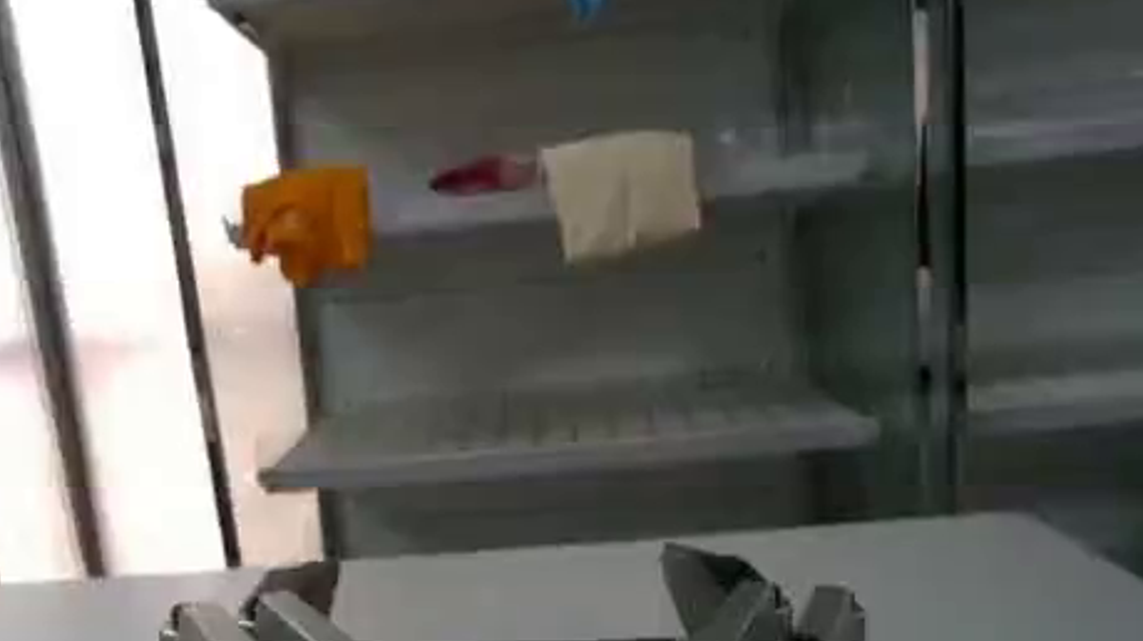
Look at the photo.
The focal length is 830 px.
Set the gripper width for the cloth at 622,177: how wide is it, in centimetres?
19.2 centimetres
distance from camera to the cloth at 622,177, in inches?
44.5 inches
